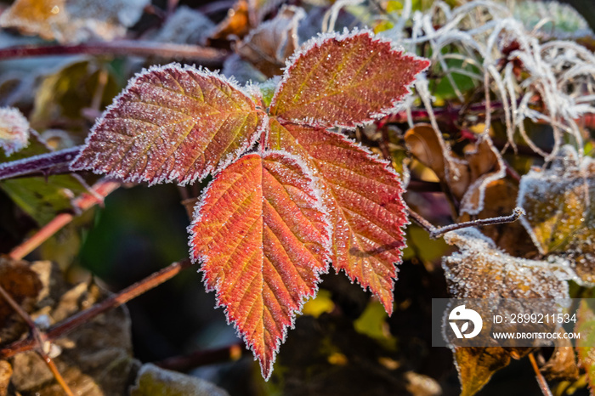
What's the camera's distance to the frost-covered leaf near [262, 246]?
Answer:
~0.144 m
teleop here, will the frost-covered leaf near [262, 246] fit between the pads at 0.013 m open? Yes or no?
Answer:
no
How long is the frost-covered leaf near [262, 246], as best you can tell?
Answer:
~0.054 m
